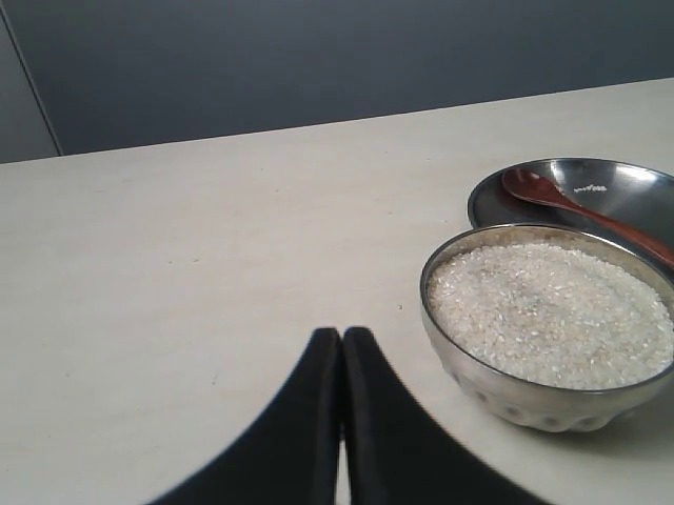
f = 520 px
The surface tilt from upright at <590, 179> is 68 degrees.
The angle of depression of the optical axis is 36 degrees.
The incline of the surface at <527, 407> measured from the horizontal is 75 degrees.
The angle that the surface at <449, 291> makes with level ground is 12 degrees.
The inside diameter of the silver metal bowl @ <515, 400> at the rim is 0.136 meters.
